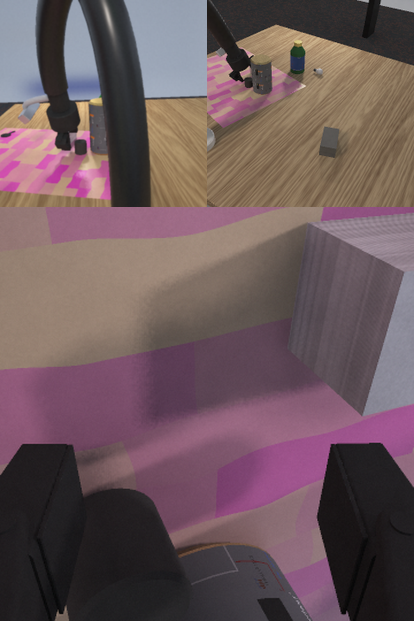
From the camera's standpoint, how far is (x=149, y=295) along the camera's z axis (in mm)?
100

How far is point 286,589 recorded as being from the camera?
0.152 m

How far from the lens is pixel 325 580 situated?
20.5 centimetres

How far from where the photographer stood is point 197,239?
0.098 m

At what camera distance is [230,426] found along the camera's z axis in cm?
13.1

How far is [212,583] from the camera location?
0.459ft

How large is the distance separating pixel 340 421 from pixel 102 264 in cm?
8.7

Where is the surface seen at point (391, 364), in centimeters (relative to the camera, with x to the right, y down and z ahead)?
(3.6, -1.0, 9.6)

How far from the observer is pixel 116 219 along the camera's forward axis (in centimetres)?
8.9

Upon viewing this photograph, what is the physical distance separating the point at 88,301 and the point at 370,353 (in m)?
0.055

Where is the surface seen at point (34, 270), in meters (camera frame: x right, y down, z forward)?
(-0.031, -0.026, 0.088)

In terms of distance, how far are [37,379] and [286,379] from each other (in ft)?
0.205

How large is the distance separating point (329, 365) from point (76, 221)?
0.194 ft

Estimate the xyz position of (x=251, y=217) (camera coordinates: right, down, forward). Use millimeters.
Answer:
(9, -39, 100)

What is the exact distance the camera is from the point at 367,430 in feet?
0.514

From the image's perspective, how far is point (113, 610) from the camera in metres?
0.107

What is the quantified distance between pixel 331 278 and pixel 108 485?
0.238 feet
